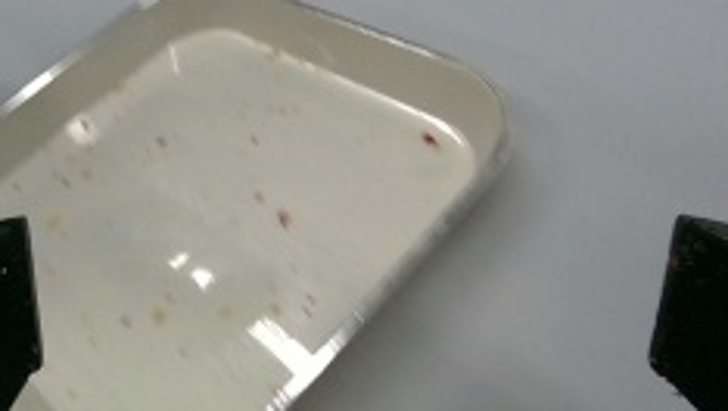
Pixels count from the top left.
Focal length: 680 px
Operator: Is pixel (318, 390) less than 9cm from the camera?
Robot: No
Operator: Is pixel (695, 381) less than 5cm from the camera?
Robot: No
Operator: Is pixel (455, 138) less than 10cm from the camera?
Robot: No
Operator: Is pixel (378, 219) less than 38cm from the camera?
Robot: Yes
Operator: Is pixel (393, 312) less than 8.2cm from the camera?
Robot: No
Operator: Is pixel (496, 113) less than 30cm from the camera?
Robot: Yes
